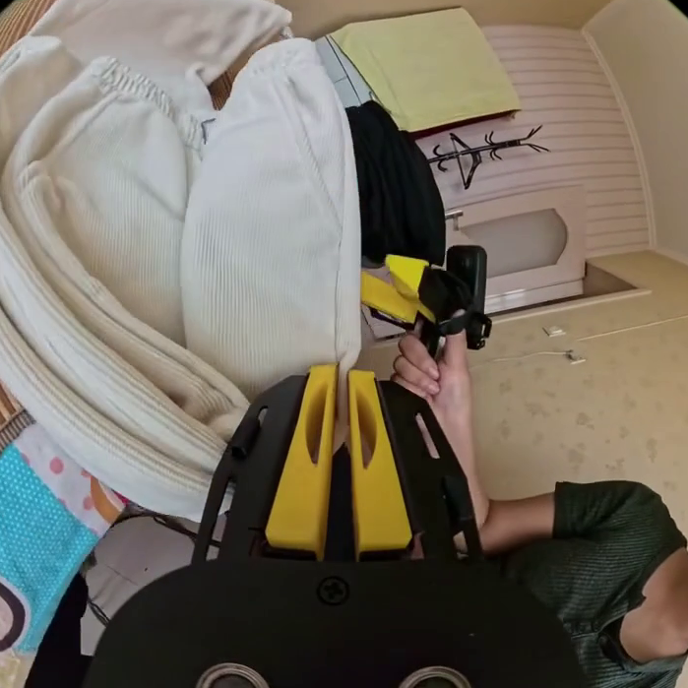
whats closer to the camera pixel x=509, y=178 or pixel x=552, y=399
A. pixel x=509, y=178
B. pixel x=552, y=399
B
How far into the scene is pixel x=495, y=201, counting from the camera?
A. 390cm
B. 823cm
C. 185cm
C
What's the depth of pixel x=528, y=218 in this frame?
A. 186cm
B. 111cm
A
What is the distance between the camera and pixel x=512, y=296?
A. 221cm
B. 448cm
A
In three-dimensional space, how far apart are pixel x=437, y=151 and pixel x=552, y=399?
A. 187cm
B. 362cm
A
